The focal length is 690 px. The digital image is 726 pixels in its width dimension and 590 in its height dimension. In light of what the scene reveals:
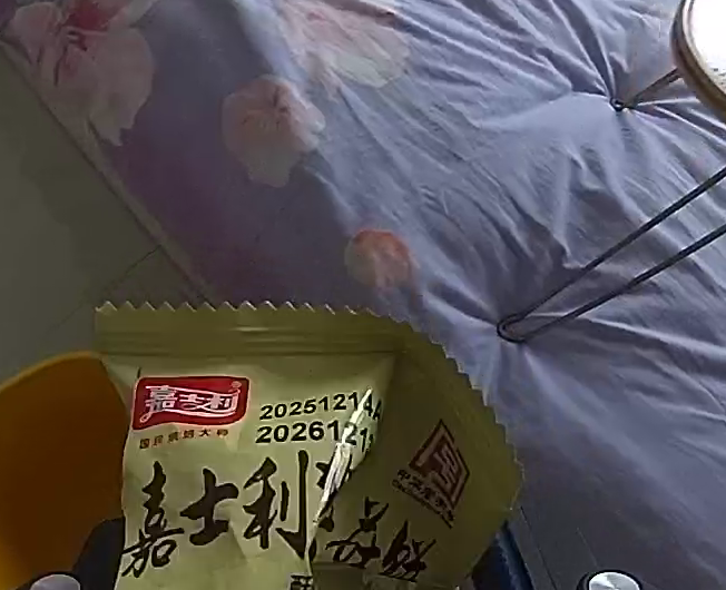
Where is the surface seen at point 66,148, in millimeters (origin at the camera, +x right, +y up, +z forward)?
(-450, 223, 956)

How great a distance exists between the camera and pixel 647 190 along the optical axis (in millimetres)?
489

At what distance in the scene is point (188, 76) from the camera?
1.529ft

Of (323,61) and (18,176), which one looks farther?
(18,176)

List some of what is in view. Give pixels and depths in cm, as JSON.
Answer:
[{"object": "pale yellow snack wrapper", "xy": [285, 538], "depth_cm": 7.3}, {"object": "yellow trash bin", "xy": [18, 482], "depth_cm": 55.4}]

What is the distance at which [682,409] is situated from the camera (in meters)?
0.419

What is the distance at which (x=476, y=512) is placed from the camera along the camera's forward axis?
0.081 m

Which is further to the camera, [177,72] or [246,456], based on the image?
[177,72]

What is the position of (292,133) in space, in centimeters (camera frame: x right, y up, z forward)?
(-4.6, 10.6, 43.9)

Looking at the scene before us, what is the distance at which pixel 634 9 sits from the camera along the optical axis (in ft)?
2.030

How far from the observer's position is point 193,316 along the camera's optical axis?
94 millimetres

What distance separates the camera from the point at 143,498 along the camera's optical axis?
0.078m

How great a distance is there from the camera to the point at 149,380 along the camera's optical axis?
91 millimetres

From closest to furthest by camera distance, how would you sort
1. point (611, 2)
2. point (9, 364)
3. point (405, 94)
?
point (405, 94)
point (611, 2)
point (9, 364)

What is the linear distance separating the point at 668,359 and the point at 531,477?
0.420 ft

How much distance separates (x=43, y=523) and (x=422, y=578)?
25.15 inches

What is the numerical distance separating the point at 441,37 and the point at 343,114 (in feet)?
0.389
